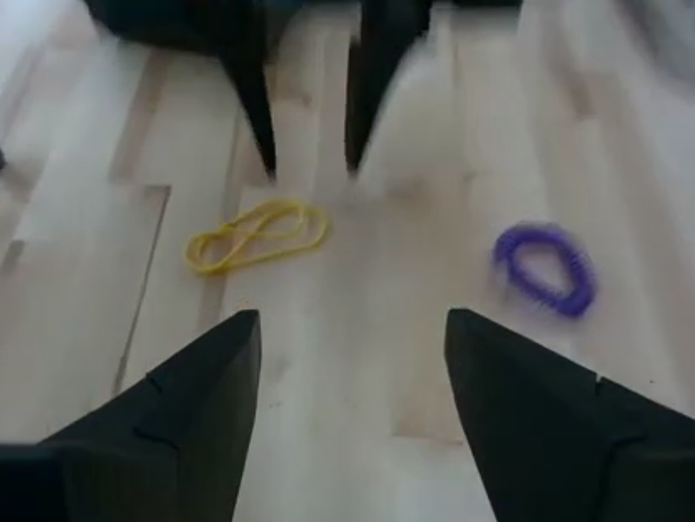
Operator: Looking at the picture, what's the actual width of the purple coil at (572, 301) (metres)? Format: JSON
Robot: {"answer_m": 0.053}
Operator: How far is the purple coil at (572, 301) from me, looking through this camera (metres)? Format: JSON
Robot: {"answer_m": 0.264}
